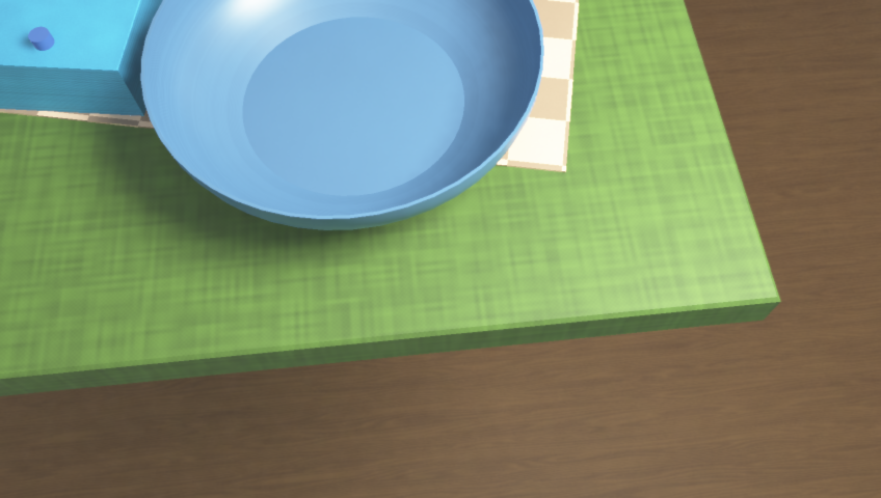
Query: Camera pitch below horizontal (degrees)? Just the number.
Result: 63
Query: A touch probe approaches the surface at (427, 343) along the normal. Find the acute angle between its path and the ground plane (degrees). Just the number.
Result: 0
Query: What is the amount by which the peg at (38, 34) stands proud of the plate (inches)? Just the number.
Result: 0.3
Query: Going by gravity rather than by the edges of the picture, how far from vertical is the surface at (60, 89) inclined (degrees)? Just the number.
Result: 0
